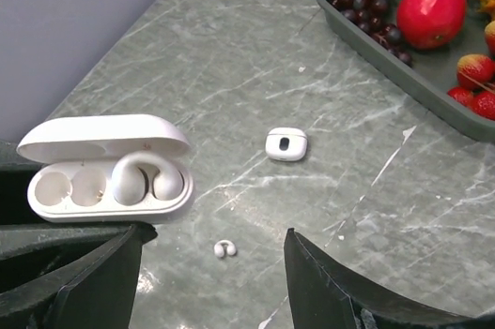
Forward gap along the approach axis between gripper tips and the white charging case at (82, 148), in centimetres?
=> Roughly 2 centimetres ahead of the tips.
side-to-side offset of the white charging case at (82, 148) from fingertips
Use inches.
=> It's 2 inches left.
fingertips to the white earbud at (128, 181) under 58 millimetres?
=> Yep.
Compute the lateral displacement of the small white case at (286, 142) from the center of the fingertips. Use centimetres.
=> Maybe 9 centimetres right.
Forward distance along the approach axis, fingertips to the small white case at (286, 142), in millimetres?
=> About 281 millimetres along the axis.
